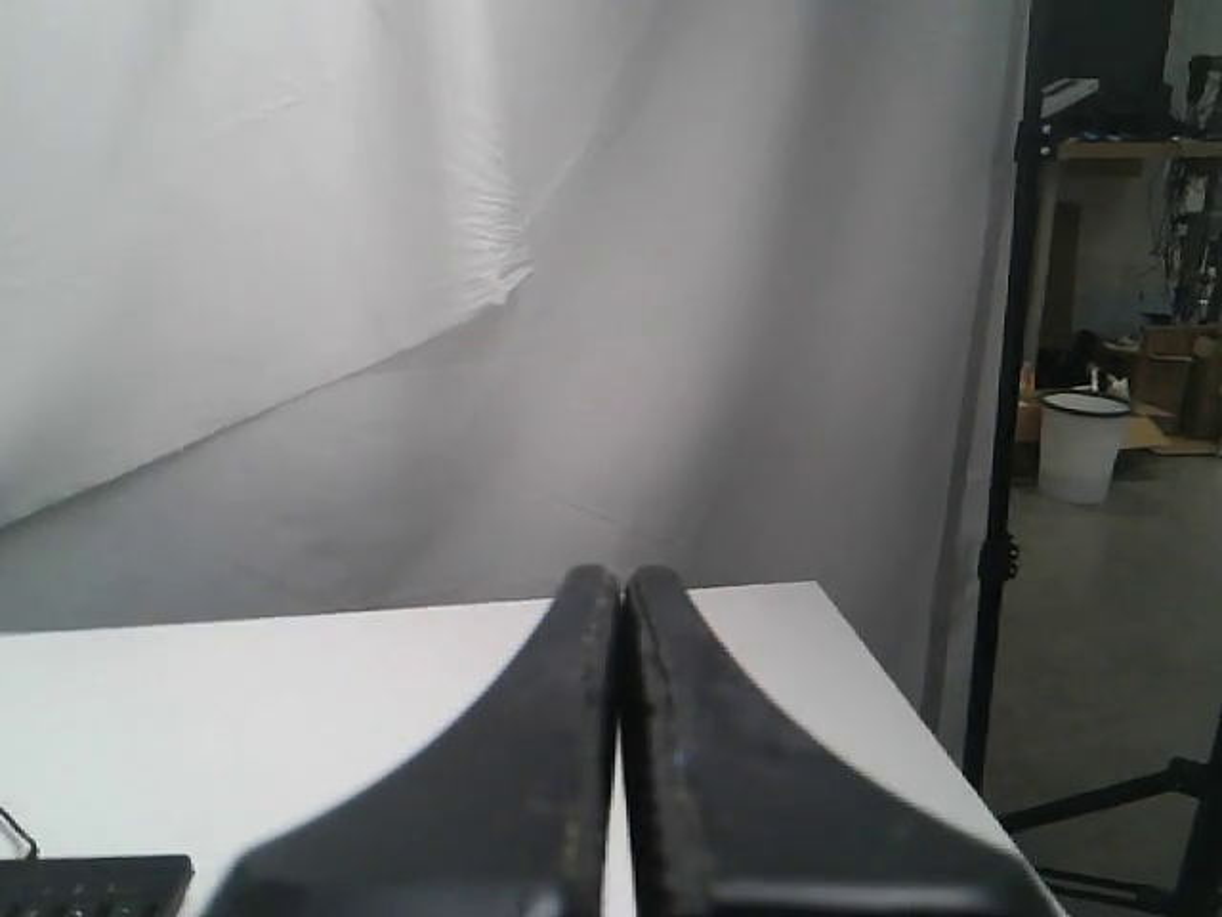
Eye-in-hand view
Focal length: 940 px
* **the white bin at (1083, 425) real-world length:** 1.3 feet.
